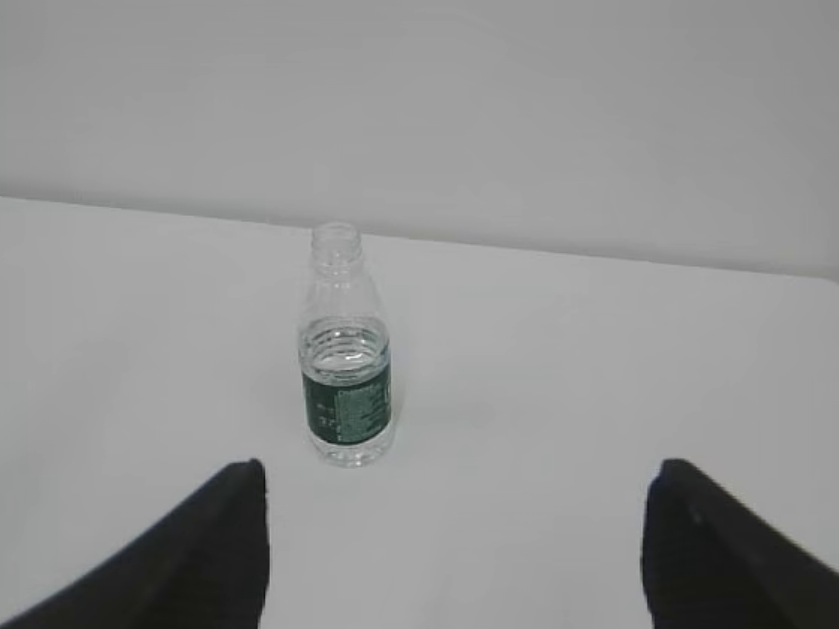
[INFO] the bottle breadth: 2.3 inches.
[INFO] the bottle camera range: 18.2 inches.
